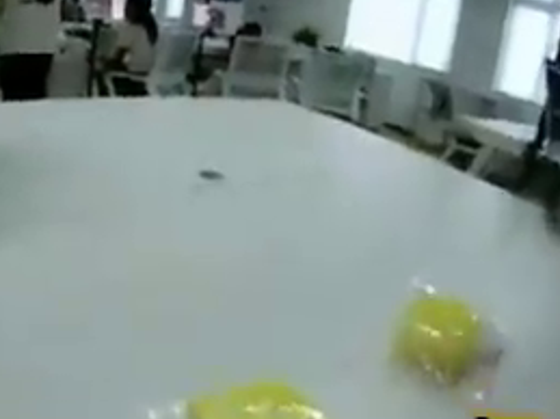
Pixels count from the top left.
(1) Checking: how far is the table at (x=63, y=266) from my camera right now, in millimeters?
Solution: Looks like 401 mm.
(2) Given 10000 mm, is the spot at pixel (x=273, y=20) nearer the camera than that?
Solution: Yes.
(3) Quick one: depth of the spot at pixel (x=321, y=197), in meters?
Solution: Roughly 0.720 m.
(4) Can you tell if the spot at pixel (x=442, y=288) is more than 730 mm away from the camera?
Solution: No.
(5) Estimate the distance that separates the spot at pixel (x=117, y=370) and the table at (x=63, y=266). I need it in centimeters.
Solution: Around 14.8 cm.
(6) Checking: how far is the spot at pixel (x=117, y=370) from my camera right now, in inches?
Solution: Close to 11.8 in.
